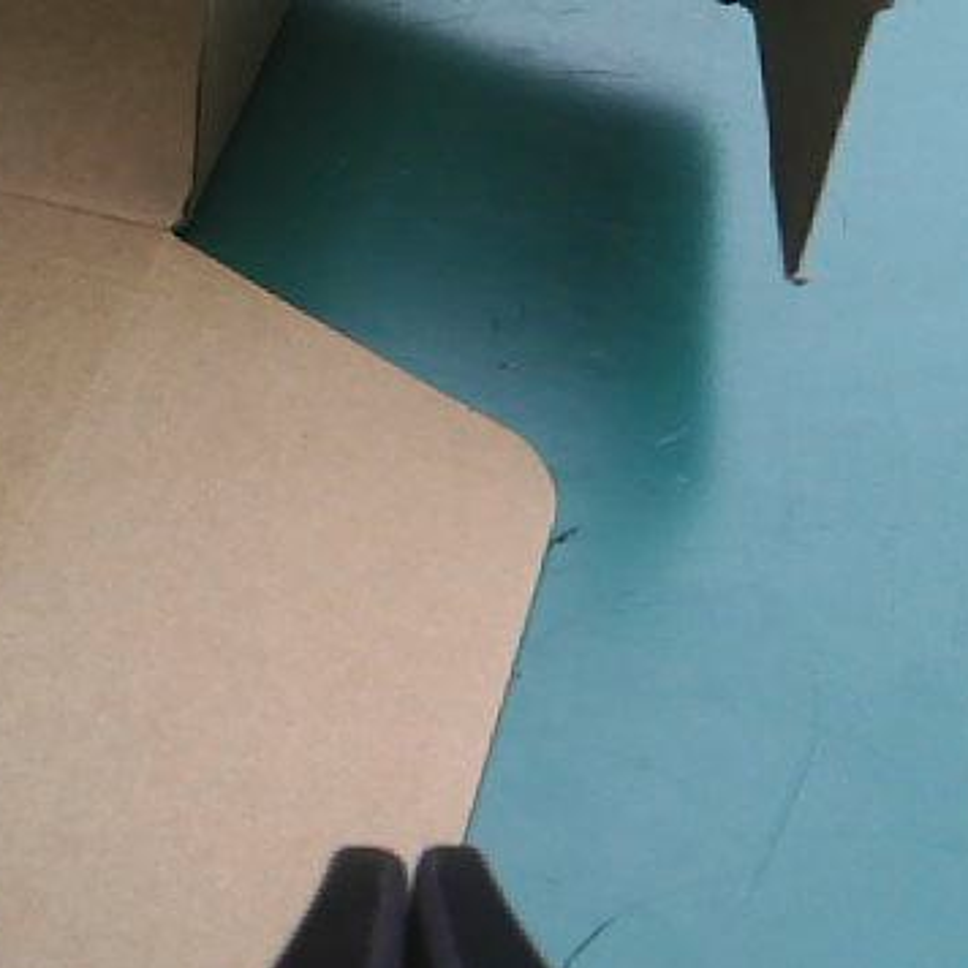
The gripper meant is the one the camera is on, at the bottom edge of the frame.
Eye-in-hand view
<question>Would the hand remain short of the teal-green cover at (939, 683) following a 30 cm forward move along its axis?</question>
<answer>no</answer>
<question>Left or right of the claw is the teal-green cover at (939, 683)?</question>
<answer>right</answer>
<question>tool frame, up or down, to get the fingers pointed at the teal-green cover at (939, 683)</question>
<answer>down</answer>
